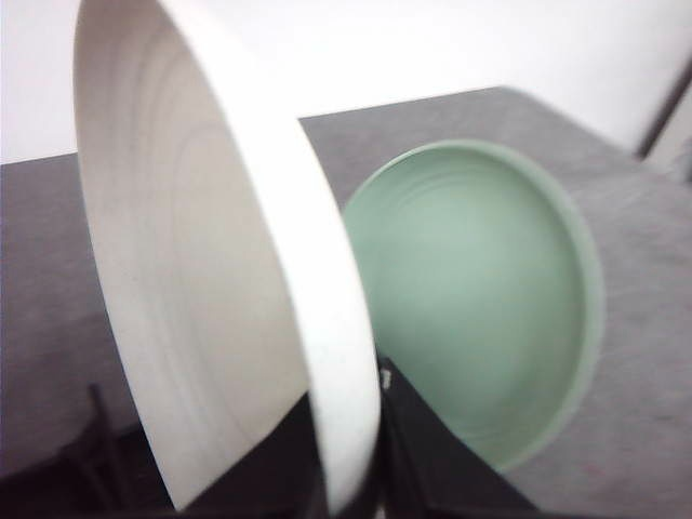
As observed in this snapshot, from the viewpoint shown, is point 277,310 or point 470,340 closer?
point 277,310

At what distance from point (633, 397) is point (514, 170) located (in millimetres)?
252

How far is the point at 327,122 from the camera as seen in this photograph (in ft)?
2.250

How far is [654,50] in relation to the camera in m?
1.032

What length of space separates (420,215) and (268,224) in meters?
0.273

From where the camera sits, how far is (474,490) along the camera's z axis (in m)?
0.073

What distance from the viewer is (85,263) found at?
0.422 m

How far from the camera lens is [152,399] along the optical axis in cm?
23.2

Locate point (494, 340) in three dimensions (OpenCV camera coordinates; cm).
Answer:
(8.2, 5.0, 30.0)

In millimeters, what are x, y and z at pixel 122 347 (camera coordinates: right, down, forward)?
(-114, 43, 238)

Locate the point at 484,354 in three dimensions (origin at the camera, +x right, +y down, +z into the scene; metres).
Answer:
(0.077, 0.059, 0.303)

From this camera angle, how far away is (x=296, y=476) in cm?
7.6

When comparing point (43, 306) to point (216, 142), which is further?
point (43, 306)

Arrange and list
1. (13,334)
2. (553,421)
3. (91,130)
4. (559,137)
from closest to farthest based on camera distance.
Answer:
1. (91,130)
2. (553,421)
3. (13,334)
4. (559,137)

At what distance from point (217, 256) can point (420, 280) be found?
0.603ft

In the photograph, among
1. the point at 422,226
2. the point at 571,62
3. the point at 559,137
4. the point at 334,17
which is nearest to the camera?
the point at 422,226

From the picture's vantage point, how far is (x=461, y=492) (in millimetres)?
73

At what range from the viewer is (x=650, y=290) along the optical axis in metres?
0.514

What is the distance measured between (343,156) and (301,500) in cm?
57.7

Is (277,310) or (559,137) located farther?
(559,137)

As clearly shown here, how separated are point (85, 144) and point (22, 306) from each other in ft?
0.821

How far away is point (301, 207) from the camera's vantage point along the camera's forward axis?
0.074 metres

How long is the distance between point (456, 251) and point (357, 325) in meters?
0.250
